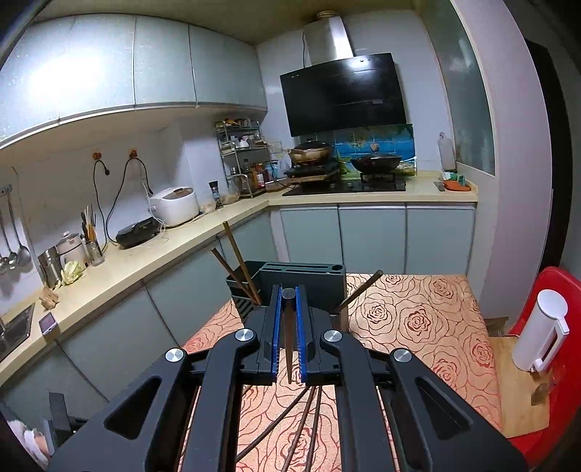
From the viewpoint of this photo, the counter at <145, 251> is 2.8 feet away.
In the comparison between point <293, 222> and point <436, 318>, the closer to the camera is point <436, 318>.
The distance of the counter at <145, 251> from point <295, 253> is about 2.9 feet.
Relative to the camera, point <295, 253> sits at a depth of 4.7 feet.
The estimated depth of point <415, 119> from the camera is 3.9 feet.
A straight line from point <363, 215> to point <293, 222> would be 1.4 feet long.
